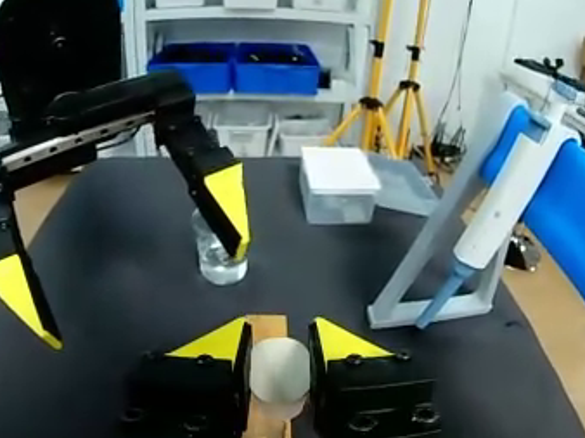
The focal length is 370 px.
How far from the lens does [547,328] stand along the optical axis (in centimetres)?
128.8

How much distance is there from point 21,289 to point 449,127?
2.804 m

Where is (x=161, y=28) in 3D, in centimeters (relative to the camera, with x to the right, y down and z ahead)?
(-80.0, -115.4, 191.4)

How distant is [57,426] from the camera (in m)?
0.256

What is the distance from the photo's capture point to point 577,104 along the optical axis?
58.81 inches

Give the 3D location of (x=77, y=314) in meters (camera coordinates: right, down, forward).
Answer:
(-0.253, 0.118, 0.369)

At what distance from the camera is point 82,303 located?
0.383 meters

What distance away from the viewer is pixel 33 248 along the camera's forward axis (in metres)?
0.442

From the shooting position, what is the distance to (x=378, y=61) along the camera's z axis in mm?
1586

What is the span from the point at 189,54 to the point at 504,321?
205.7 centimetres

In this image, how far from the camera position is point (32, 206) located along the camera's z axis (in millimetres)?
1690

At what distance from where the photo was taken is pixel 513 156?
20.6cm

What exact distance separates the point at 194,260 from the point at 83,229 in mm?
191

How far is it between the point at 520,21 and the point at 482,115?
0.811 meters

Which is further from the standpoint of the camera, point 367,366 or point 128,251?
point 128,251

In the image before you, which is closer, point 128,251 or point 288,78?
point 128,251

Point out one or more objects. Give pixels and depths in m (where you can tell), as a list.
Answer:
- white box (340,184): 0.520 m
- clear test tube (279,373)
- pipette (492,220): 0.224 m
- small glass beaker (220,250)

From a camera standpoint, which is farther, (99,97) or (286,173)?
(286,173)
